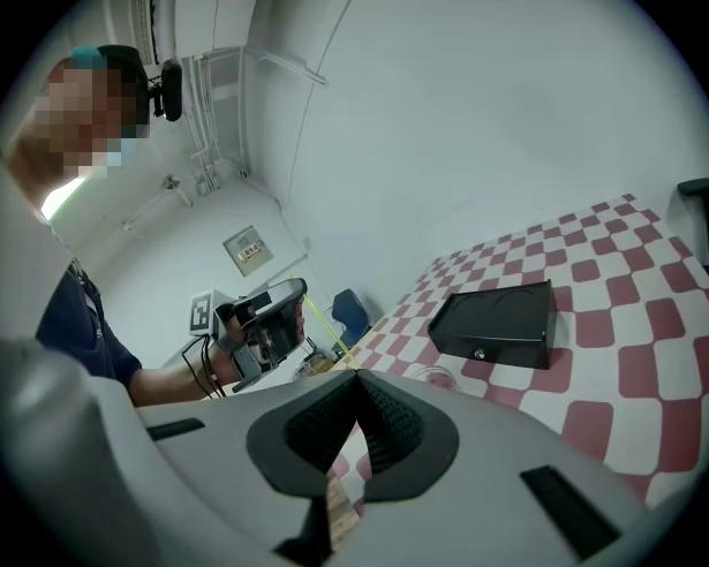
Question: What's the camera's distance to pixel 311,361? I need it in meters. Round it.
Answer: 2.0

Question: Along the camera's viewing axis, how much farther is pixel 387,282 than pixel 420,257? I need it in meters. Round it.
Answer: 0.5

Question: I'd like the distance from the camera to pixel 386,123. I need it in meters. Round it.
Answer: 0.7

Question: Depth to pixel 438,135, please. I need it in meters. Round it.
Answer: 0.6

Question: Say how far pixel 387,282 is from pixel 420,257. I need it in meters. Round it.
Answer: 0.5

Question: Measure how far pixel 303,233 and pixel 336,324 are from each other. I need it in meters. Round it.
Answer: 1.3

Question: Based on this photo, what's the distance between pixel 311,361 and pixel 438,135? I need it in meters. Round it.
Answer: 2.4

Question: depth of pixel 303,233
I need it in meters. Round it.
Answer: 2.2

